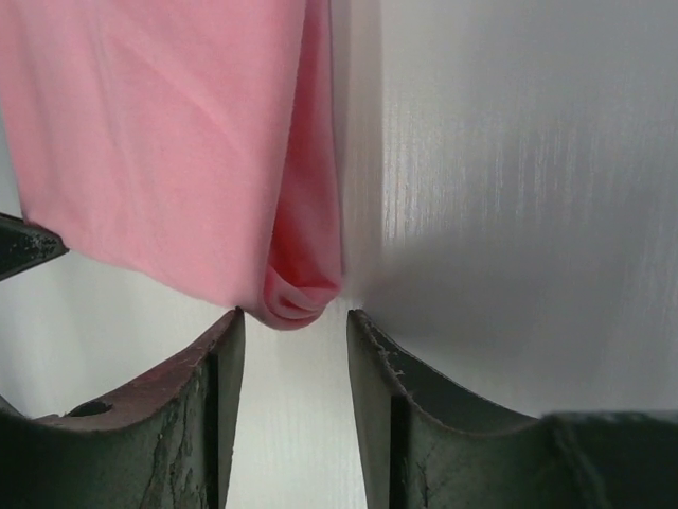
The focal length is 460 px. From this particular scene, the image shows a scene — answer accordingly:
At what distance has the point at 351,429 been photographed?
0.166 metres

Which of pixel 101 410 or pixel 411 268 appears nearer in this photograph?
pixel 101 410

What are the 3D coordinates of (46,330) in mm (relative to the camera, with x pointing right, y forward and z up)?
(-225, 335, -58)

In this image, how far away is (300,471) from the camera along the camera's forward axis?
19.1 centimetres

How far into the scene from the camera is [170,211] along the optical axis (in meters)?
0.174

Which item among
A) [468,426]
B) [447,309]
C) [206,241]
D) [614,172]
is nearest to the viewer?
[468,426]

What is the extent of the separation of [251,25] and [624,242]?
10.9 centimetres

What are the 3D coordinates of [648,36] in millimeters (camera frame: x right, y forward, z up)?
(58, 90, 41)

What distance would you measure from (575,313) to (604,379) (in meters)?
0.017

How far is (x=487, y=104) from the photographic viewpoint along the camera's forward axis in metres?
0.110

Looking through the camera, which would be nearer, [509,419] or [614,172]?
[509,419]

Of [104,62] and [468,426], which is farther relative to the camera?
[104,62]

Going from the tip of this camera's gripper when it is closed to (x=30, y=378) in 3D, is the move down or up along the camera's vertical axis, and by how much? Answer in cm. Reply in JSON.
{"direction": "down", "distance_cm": 9.1}

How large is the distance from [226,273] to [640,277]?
4.72 inches

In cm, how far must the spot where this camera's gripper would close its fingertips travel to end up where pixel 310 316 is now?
0.8

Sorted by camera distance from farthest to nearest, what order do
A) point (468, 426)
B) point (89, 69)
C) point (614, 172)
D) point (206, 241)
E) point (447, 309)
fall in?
point (89, 69) > point (206, 241) > point (447, 309) > point (614, 172) > point (468, 426)

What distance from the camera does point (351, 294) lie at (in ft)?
0.488

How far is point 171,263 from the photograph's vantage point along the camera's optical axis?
184 millimetres

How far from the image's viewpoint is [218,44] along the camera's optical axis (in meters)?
0.138

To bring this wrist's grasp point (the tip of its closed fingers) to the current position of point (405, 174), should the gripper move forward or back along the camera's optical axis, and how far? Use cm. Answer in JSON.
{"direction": "back", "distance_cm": 2.2}

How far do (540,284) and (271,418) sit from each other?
4.99 inches

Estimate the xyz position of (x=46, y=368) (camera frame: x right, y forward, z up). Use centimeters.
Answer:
(-24.2, 35.9, -9.4)

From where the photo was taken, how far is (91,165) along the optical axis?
0.683 feet

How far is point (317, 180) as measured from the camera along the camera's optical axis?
0.459 ft

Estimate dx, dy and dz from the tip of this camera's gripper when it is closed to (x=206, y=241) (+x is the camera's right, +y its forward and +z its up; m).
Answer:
(-0.035, 0.017, 0.026)

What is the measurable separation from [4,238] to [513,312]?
10.01 inches

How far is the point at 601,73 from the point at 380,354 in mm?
74
